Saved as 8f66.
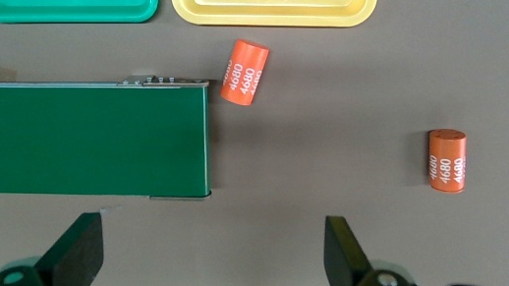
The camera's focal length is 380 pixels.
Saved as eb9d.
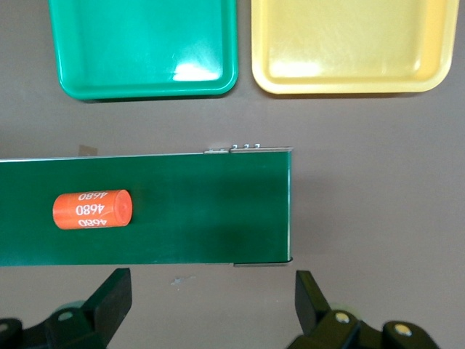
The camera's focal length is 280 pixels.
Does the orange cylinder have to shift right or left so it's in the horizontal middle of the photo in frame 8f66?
Left.
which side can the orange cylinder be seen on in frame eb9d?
Left.
